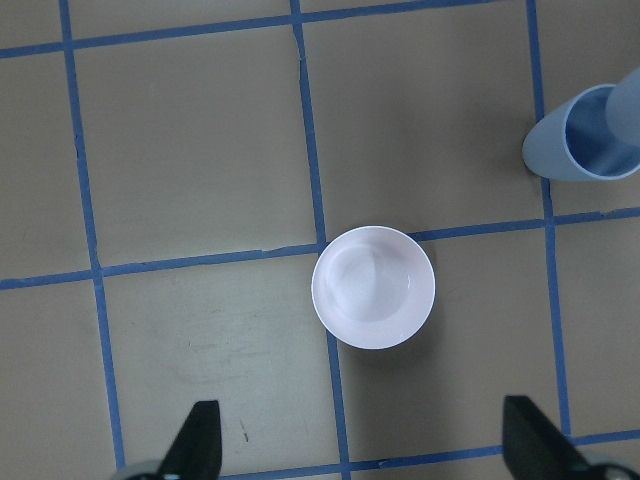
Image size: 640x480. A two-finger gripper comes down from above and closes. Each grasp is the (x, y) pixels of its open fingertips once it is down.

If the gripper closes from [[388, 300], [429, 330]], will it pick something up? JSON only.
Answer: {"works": true}

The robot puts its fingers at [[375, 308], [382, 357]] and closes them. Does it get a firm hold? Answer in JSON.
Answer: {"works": true}

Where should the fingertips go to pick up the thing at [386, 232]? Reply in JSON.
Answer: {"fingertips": [[387, 293], [447, 295]]}

